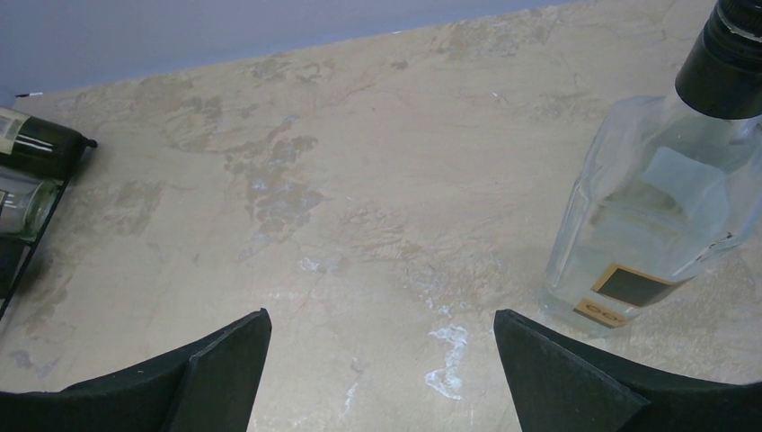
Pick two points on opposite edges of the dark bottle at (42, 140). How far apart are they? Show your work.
True span ≈ 7.1 cm
Endpoints: (33, 173), (48, 122)
Span in pixels = √((48 - 33)² + (173 - 122)²) = 53 px
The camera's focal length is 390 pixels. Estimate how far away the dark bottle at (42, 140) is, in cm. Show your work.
Depth = focal length × true span / span in pixels = 390 × 7.1 / 53 = 52.2 cm
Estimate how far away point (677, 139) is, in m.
0.138
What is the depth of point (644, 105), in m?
0.158
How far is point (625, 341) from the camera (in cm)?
30.6
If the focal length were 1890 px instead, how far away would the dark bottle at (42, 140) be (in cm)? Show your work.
Depth = focal length × true span / span in pixels = 1890 × 7.1 / 53 = 253.2 cm
